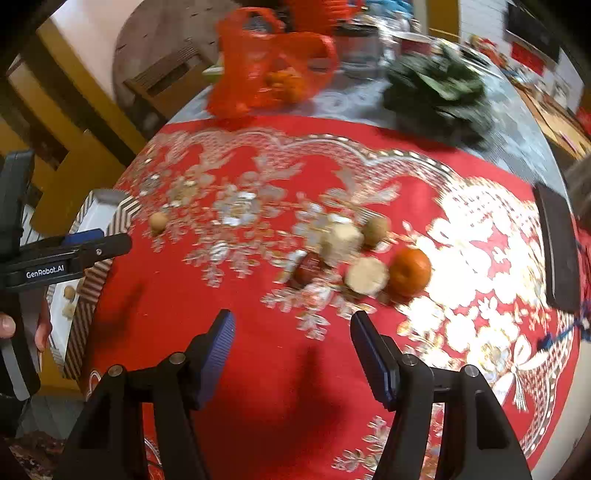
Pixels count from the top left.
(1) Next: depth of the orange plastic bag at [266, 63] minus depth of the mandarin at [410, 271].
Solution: 2.7 inches
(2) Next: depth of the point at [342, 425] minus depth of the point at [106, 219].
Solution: -7.6 inches
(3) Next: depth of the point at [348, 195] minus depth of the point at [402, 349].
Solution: 2.6 inches
